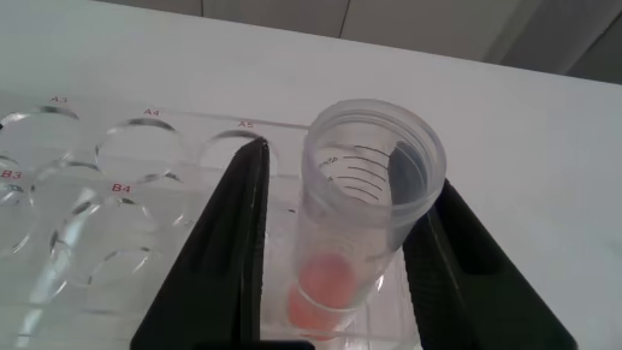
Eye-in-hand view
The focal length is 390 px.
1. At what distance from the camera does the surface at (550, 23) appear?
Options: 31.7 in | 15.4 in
31.7 in
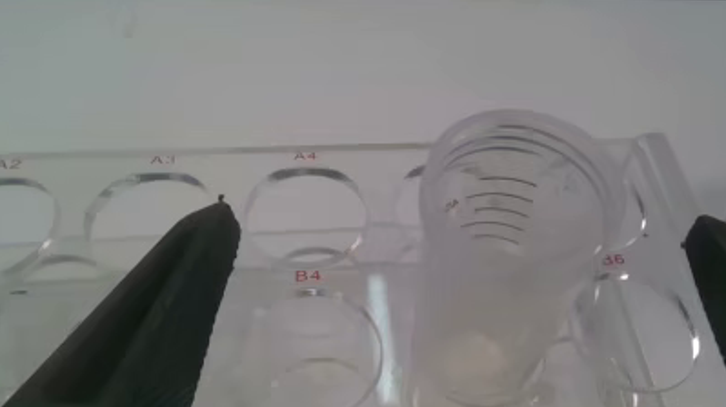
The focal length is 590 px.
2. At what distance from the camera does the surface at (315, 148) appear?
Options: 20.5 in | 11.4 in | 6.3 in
6.3 in
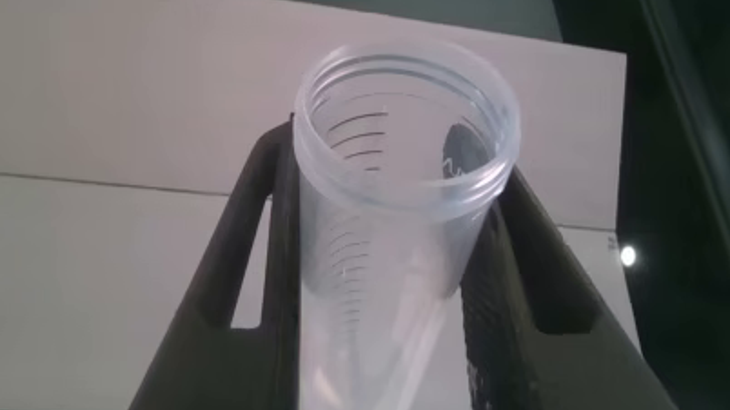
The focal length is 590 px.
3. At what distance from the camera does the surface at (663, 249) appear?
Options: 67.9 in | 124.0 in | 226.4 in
124.0 in
